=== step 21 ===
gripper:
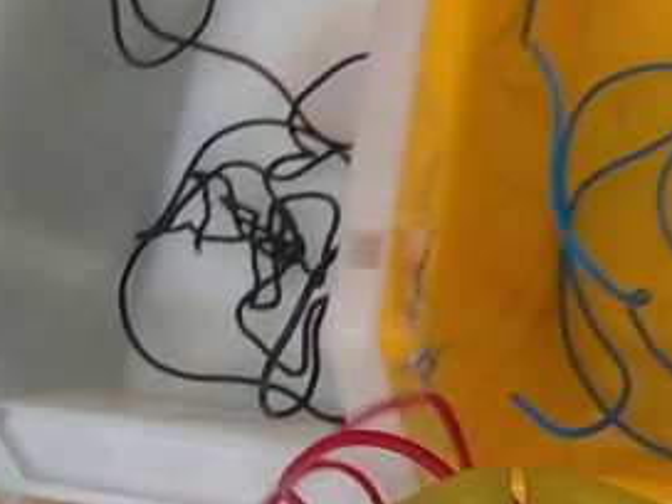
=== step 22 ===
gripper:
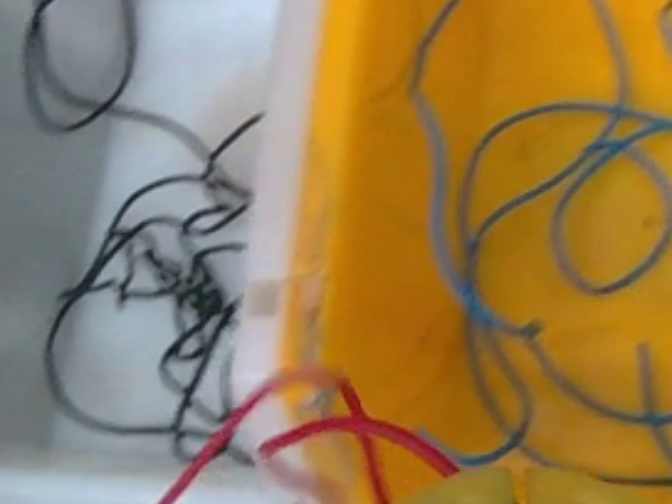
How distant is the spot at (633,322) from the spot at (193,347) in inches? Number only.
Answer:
4.8
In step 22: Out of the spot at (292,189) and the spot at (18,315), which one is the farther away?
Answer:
spot at (18,315)
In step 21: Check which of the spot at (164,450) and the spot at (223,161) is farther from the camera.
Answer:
spot at (223,161)
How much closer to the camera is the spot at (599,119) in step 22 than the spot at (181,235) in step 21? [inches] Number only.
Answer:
1.6
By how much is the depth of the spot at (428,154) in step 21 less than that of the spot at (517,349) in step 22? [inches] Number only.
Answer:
2.7
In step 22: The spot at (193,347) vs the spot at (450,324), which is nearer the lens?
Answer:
spot at (450,324)
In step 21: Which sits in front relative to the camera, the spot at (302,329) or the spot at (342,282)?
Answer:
spot at (342,282)
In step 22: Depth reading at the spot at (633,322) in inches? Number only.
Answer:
9.1
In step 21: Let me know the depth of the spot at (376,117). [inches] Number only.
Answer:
7.0
